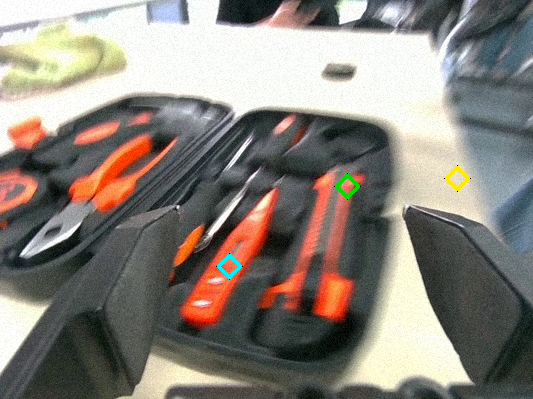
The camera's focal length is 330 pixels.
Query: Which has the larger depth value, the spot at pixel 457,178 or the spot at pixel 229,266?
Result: the spot at pixel 457,178
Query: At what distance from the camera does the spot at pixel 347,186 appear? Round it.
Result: about 22 cm
